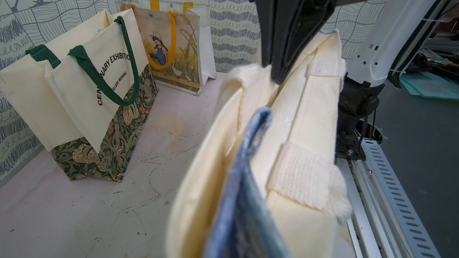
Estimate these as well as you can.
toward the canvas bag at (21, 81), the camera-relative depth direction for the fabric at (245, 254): farther
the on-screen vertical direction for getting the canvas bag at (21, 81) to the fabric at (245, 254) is down
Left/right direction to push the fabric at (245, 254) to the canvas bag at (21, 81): left.
